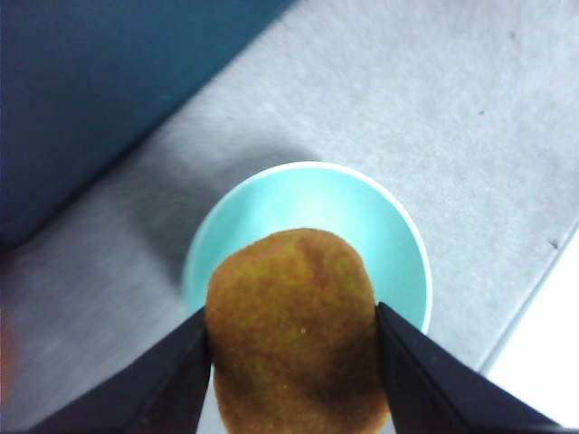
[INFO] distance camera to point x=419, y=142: 28 centimeters.
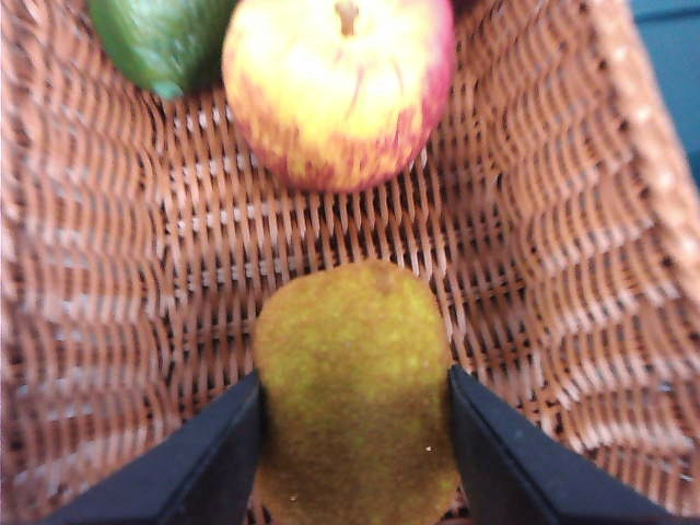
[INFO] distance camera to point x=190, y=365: 17 centimeters.
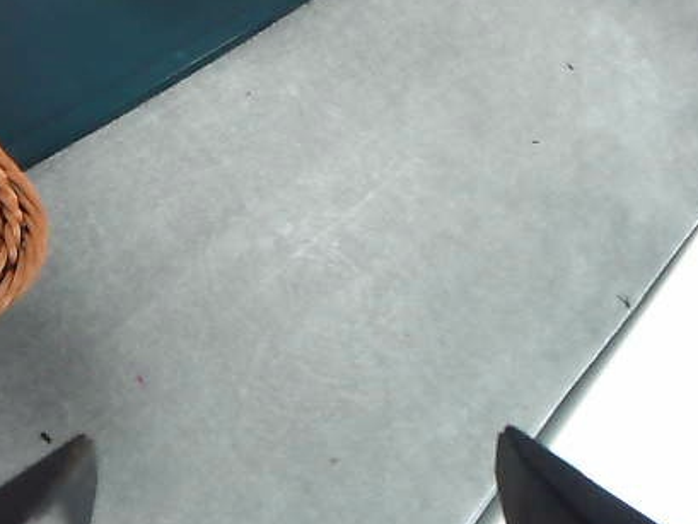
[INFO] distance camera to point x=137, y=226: 35 centimeters.
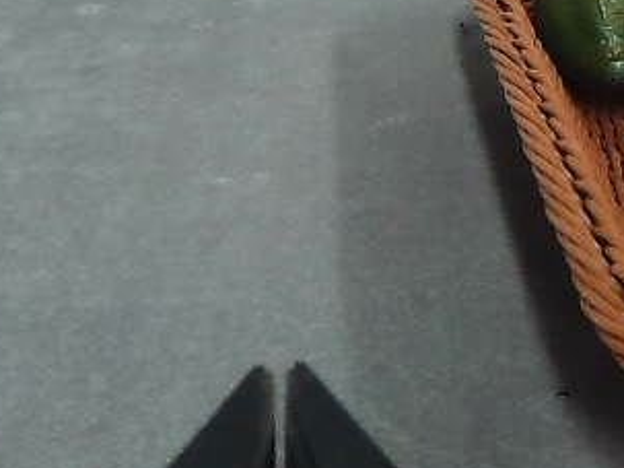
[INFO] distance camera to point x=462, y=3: 49 centimeters.
